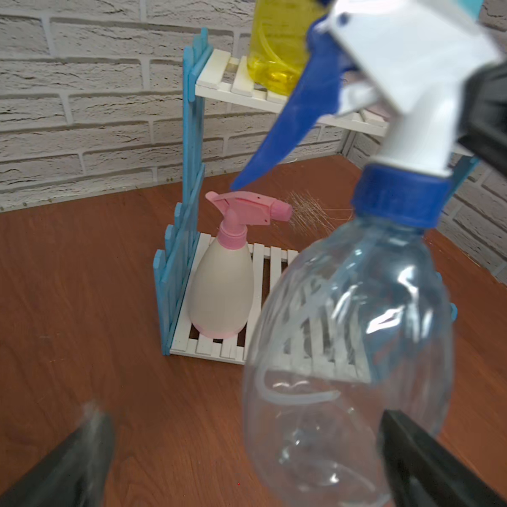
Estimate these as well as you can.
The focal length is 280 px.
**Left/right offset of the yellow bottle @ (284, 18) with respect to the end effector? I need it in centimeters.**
3.0 centimeters right.

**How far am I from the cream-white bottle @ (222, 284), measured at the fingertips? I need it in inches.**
Approximately 9.2 inches.

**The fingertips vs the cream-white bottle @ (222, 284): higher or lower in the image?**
Lower.

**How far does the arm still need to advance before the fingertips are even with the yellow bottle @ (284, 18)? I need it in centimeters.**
Approximately 23.5 centimeters.

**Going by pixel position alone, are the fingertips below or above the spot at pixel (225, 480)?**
Above.

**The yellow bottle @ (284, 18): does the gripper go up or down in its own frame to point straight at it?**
Up.

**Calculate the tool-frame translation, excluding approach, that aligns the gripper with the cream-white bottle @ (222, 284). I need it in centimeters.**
3.0 centimeters left, then 8.0 centimeters down.

